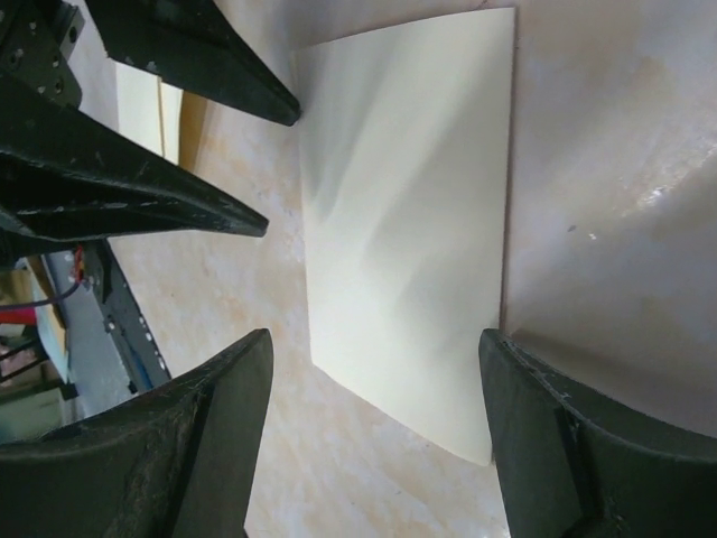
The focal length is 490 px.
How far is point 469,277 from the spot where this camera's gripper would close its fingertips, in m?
0.036

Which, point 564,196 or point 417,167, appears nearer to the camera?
point 564,196

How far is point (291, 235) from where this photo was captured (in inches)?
9.19

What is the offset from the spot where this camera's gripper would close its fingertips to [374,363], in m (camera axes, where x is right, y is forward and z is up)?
(0.002, 0.057, -0.019)

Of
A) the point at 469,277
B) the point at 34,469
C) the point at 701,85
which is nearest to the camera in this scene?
the point at 34,469

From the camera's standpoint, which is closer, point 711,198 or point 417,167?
point 711,198

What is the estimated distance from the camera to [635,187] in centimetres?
11.0

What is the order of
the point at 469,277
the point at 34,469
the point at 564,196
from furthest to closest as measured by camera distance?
the point at 469,277
the point at 564,196
the point at 34,469

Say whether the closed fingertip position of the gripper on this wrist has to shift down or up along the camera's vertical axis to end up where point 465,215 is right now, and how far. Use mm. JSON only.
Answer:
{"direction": "up", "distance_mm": 38}

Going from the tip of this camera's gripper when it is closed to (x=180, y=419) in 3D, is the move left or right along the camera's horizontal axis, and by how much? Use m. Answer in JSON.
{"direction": "left", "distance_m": 0.035}

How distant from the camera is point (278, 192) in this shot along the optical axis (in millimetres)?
234

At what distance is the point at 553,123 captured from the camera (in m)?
0.122

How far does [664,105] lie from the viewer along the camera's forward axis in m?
0.102

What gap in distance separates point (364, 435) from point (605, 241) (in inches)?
5.81

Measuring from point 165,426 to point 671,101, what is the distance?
11.8 cm

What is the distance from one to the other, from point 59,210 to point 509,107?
0.142m

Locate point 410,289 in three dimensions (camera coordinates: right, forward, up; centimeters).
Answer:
(1.9, 17.8, -0.8)

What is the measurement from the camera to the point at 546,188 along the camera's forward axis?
0.420ft

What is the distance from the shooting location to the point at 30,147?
0.396ft

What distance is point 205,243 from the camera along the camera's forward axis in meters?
0.318

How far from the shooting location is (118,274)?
50.5 cm

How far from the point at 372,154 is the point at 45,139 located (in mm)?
99

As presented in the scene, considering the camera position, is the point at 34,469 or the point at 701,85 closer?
the point at 34,469

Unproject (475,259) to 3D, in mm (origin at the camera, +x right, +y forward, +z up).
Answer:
(37, 151, 3)

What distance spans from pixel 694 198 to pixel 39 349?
3621mm

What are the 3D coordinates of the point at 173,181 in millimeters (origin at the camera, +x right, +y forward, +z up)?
(-57, 153, 27)

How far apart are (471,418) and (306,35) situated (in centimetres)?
15.9
